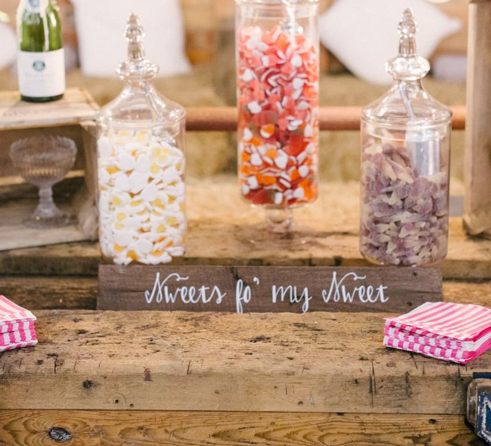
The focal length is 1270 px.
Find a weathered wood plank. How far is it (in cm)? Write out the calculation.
Position in the image: (267, 289)
Edges: (100, 289), (441, 289)
Apparent span = 441 - 100 = 341 px
True span ~ 56.4 cm
Depth = focal length * true span / apparent span = 1270 * 56.4 / 341 = 210.1 cm
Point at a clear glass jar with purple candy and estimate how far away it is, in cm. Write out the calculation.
Position in the image: (405, 165)
Edges: (403, 264), (409, 9)
Apparent span = sqrt((409 - 403)**2 + (264 - 9)**2) = 255 px
True span ~ 42.3 cm
Depth = focal length * true span / apparent span = 1270 * 42.3 / 255 = 210.7 cm
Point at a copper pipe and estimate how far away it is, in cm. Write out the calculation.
Position in the image: (324, 117)
Edges: (186, 121), (465, 117)
Apparent span = sqrt((465 - 186)**2 + (121 - 117)**2) = 279 px
True span ~ 54.8 cm
Depth = focal length * true span / apparent span = 1270 * 54.8 / 279 = 249.4 cm
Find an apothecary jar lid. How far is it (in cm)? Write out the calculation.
Position in the image: (407, 88)
Edges: (407, 126), (408, 8)
Apparent span = sqrt((408 - 407)**2 + (126 - 8)**2) = 118 px
True span ~ 19.5 cm
Depth = focal length * true span / apparent span = 1270 * 19.5 / 118 = 209.9 cm
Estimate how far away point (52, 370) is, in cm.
191.7
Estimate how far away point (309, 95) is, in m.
2.202
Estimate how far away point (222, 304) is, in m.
2.111
